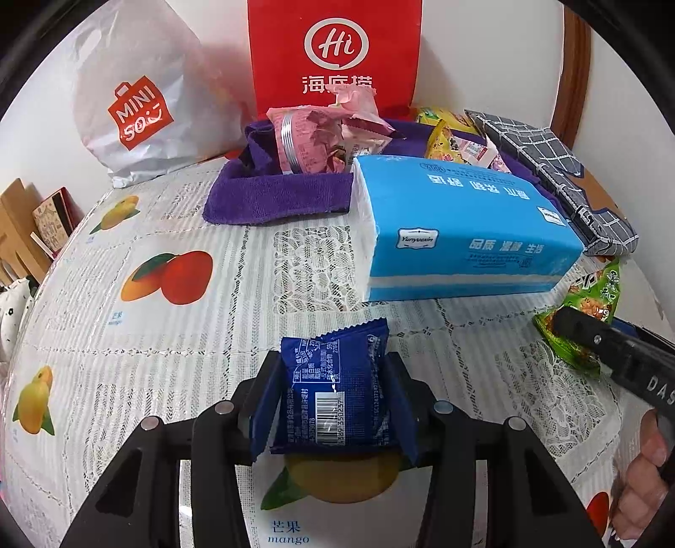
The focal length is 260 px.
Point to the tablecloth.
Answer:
(177, 337)

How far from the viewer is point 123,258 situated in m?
0.178

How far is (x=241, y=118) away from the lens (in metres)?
0.301

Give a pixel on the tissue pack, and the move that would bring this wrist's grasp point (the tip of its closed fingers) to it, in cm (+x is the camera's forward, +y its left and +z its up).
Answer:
(460,236), offset (-2.1, -6.0, 6.1)

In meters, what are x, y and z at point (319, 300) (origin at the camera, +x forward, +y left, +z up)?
(0.151, 0.008, -0.004)

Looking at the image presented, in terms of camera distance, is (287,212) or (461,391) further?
(287,212)

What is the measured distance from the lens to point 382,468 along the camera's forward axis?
91mm

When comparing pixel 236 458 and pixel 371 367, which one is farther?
pixel 371 367

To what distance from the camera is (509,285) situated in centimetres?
14.2

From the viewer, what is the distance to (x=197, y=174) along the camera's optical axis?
0.272 meters

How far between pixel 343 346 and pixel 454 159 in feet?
0.717

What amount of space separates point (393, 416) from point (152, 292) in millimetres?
171

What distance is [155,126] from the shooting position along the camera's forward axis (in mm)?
227

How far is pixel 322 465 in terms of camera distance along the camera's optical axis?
3.62 inches

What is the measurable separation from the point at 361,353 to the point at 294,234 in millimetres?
113

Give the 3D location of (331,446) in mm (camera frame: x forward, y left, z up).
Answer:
(90, 1, -60)

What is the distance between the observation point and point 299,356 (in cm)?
10.9

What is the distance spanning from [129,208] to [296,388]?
30.8cm

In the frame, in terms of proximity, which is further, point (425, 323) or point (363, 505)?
point (425, 323)

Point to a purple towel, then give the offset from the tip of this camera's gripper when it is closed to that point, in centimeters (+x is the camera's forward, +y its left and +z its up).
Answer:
[279, 198], offset (5.0, 3.9, 10.4)
